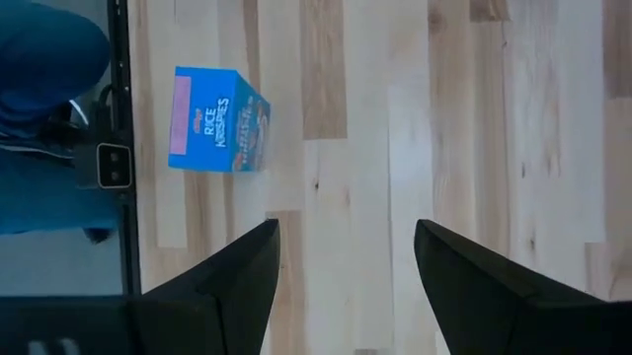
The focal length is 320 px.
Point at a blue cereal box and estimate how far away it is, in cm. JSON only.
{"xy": [220, 113], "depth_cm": 21.9}
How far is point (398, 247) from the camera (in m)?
0.34
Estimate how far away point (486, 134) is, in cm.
33.0
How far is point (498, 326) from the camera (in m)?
0.06
